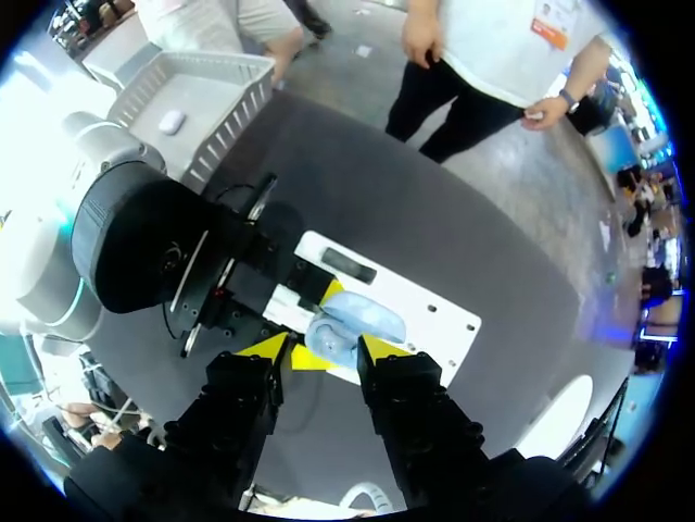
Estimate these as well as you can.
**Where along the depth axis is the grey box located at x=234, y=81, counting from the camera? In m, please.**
0.299 m

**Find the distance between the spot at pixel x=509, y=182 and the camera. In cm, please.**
109.1 cm

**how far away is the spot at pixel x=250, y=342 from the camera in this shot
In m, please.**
0.127 m

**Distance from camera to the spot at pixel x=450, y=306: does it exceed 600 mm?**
no

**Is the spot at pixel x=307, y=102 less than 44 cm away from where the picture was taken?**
yes

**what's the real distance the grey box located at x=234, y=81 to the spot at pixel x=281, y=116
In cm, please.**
14.2 cm

